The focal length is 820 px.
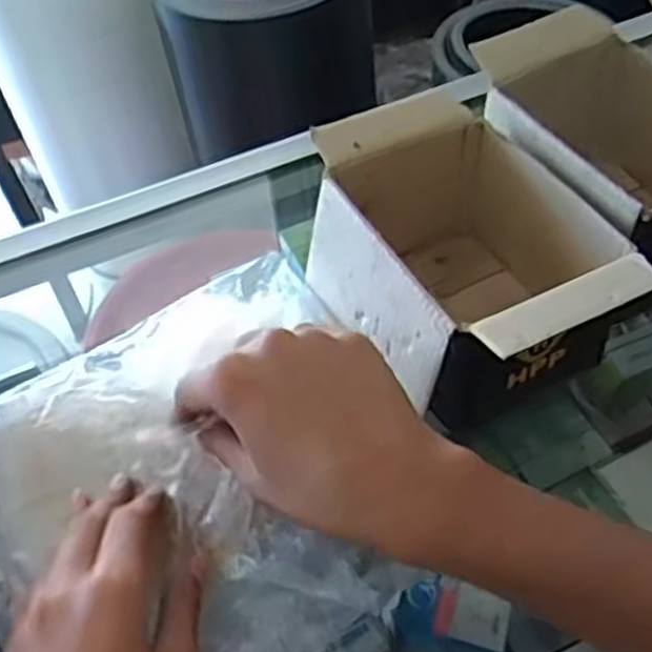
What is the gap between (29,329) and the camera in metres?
0.969

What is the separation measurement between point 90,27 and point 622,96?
75.3 centimetres

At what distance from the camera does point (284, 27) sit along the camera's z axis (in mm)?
936

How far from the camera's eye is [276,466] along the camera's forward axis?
289mm

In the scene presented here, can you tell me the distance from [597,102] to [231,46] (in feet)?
1.756

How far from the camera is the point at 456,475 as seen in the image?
0.277m

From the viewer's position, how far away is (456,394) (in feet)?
1.782

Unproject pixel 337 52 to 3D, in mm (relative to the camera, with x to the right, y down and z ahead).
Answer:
(13, -325, 973)

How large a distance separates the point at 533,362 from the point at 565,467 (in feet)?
0.577

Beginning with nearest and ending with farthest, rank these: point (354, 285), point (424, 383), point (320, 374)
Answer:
point (320, 374) → point (424, 383) → point (354, 285)

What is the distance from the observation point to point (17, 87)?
1046 mm

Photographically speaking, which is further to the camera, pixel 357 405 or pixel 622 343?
pixel 622 343

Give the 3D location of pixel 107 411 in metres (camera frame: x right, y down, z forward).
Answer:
(-0.104, 0.041, 0.396)

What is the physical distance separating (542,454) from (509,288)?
13.3cm

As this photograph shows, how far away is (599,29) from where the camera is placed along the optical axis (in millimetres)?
450

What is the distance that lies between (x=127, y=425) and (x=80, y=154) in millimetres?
798

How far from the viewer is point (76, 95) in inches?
41.48

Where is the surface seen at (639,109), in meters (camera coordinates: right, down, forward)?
(0.175, -0.121, 0.454)

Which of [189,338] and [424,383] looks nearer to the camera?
[424,383]

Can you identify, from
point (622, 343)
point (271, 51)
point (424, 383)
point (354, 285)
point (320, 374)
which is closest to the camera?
point (320, 374)

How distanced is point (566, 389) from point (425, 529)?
320 millimetres

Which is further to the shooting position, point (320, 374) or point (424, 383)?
point (424, 383)

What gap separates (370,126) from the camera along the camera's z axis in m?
0.410
